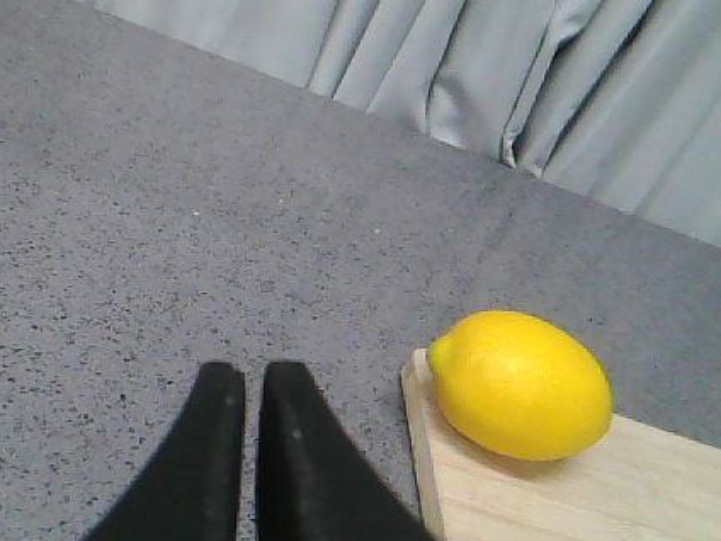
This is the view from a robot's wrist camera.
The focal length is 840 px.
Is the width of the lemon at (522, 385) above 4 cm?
Yes.
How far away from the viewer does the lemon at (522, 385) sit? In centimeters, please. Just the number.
37.0
